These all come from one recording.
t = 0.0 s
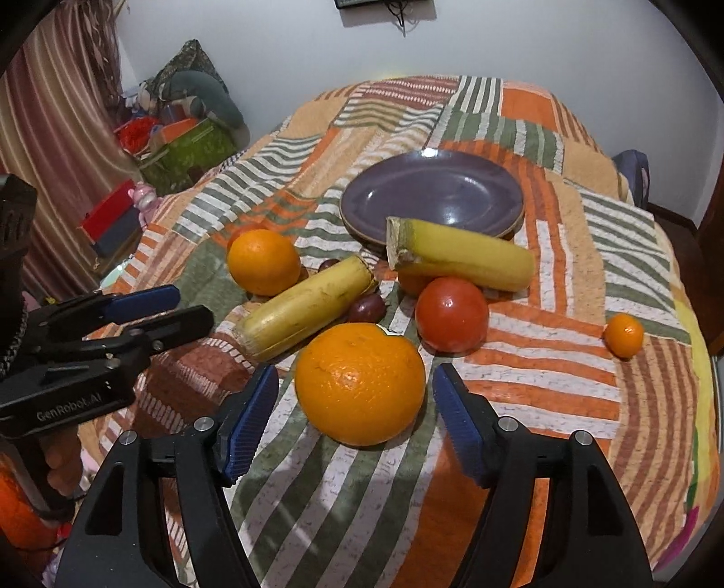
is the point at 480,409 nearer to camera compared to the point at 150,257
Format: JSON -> {"result": true}
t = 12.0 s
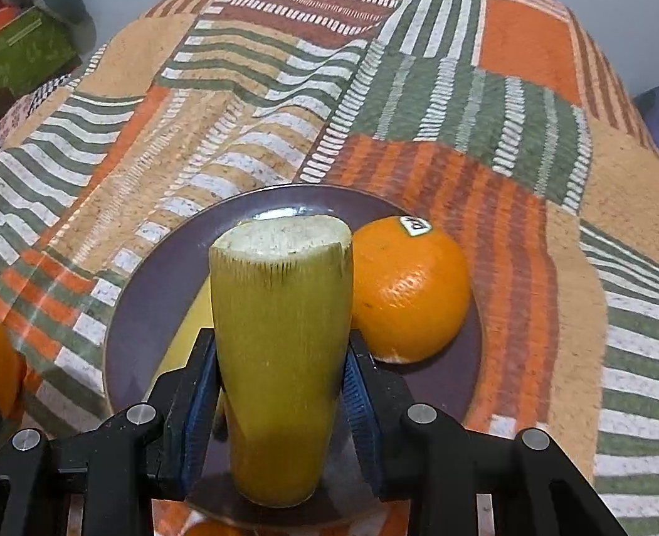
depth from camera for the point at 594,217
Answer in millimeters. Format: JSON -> {"result_mm": 261}
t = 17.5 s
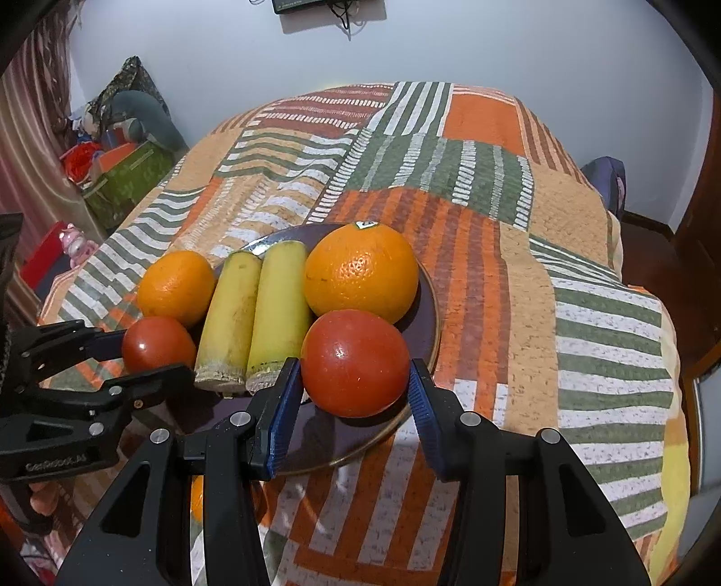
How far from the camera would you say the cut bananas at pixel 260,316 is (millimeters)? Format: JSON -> {"result_mm": 155}
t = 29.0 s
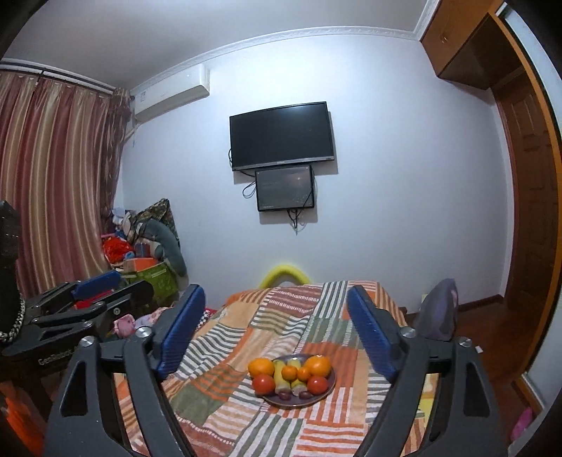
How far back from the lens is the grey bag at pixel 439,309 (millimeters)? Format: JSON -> {"result_mm": 1101}
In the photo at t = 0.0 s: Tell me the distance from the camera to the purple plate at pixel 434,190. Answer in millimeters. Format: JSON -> {"result_mm": 275}
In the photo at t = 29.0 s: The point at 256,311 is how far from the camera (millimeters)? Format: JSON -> {"result_mm": 739}
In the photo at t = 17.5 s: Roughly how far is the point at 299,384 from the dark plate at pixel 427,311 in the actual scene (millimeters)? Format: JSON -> {"result_mm": 85}
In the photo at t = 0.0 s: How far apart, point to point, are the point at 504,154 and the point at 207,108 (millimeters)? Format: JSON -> {"result_mm": 1536}
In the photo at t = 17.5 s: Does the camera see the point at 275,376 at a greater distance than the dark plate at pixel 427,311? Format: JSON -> {"result": false}
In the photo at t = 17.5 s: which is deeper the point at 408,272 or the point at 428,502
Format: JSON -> {"result": "point at 408,272"}
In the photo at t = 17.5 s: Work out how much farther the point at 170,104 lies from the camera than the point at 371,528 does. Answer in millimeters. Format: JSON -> {"result_mm": 854}
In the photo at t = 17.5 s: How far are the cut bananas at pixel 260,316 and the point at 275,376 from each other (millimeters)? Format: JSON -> {"result_mm": 40}
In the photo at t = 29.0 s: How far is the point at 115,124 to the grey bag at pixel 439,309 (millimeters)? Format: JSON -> {"result_mm": 3240}
